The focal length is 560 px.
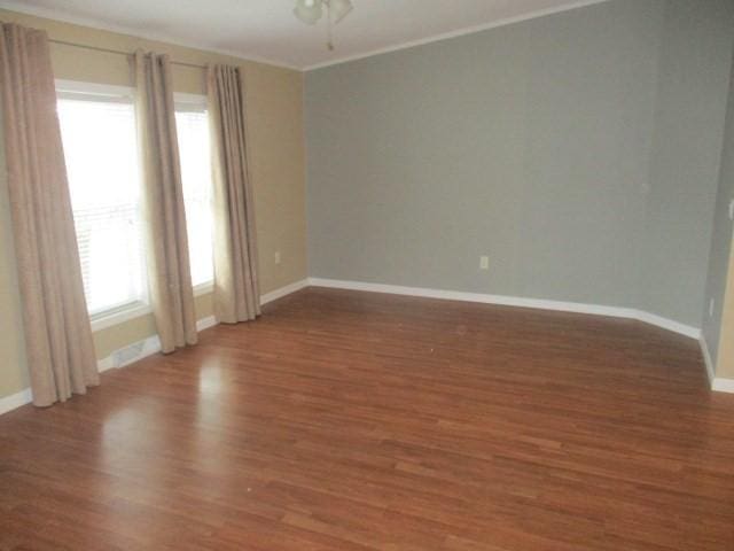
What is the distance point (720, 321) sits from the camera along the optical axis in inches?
140

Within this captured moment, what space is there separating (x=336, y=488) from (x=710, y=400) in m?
2.41

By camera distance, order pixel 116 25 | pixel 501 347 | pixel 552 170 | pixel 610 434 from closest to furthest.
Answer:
pixel 610 434 < pixel 116 25 < pixel 501 347 < pixel 552 170

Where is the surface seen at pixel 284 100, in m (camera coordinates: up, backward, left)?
(1.79, -5.77, 0.84)

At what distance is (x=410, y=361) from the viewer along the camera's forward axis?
13.6ft

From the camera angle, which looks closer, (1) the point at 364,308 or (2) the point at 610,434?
(2) the point at 610,434

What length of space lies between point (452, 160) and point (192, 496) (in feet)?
13.5

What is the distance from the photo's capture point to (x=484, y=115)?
5406mm

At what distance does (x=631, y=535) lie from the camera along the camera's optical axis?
2.22 meters

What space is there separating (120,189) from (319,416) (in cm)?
223

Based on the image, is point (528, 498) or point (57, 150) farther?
point (57, 150)

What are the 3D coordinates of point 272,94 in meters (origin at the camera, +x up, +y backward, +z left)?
(1.78, -5.55, 0.93)

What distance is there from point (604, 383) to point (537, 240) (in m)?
1.98

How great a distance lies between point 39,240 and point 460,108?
152 inches

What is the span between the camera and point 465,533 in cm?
226

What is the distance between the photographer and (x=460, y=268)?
5.78 meters

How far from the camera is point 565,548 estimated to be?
7.07 feet

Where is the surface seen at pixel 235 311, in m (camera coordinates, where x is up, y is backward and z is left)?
(-0.32, -5.04, 1.18)

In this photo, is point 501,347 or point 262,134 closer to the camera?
point 501,347

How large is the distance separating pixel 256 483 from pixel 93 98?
9.04 feet

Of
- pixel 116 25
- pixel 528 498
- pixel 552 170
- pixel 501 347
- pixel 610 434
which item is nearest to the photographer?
pixel 528 498

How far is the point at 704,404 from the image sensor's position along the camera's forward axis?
133 inches

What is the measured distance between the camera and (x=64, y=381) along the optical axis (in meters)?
3.49
